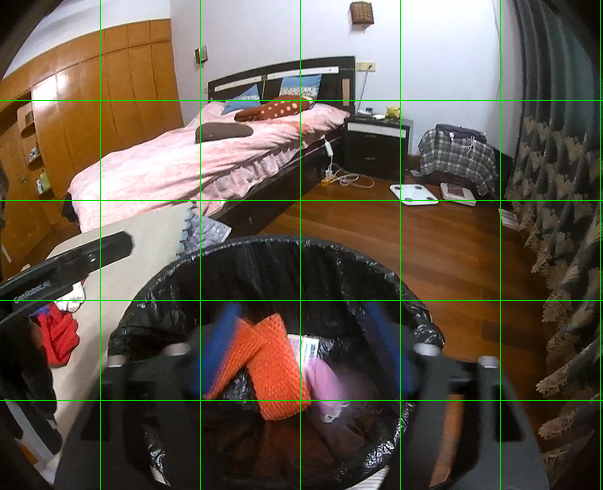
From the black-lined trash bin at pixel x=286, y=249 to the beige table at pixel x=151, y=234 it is 11.7 in.
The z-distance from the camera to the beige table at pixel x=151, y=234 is 15.8 in.
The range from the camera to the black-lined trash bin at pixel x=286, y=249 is 13.1 in.
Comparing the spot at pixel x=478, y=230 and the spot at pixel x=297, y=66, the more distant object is the spot at pixel x=297, y=66.
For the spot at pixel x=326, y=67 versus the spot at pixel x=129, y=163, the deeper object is the spot at pixel x=326, y=67.
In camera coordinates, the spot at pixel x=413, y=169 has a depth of 67.8 in.
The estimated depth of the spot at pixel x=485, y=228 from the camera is 43.8 in.
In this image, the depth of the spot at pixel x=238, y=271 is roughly 13.1 in.
